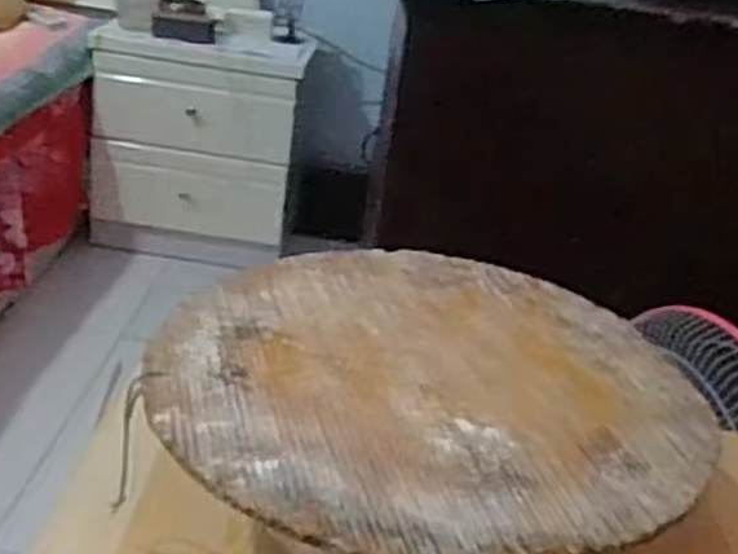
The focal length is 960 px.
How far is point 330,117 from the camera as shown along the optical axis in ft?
7.960

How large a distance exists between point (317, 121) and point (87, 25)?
647 millimetres

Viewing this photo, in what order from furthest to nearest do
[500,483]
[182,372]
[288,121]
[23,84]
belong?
[288,121] → [23,84] → [182,372] → [500,483]

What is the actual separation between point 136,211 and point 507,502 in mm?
1800

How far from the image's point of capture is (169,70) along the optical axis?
2006 mm

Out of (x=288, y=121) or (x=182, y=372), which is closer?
(x=182, y=372)

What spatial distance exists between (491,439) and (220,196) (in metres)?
1.623

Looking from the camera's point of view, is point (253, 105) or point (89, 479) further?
point (253, 105)

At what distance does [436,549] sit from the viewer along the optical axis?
48.0 cm

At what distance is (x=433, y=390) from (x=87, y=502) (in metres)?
0.255

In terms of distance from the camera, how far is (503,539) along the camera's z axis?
49.1cm

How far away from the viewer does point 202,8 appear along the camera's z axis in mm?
2118

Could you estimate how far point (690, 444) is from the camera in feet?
1.933

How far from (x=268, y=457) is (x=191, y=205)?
166.7 cm

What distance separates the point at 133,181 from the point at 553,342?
1638mm

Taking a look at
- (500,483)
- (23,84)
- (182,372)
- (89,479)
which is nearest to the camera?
(500,483)

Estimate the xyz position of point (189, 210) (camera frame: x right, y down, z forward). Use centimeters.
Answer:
(-40.3, -15.0, 214.5)

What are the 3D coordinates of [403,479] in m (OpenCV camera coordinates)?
(0.019, 0.110, 0.524)

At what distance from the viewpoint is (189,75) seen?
1.999 meters

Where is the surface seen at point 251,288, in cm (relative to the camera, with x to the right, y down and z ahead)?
(-8.7, 0.8, 70.9)

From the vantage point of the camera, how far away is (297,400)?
0.583 m

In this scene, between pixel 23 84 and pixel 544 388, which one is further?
pixel 23 84

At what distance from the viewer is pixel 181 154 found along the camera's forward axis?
2087 mm
